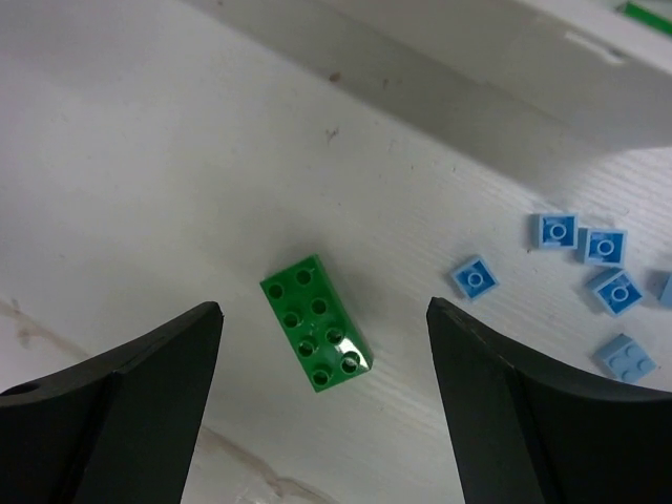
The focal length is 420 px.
axial distance tip to the green lego brick at x=332, y=352 (meters) = 0.013
axial distance tip to the blue brick at x=475, y=278 (meters) = 0.033
end effector tip to the light blue lego at x=624, y=357 distance (meters) = 0.139
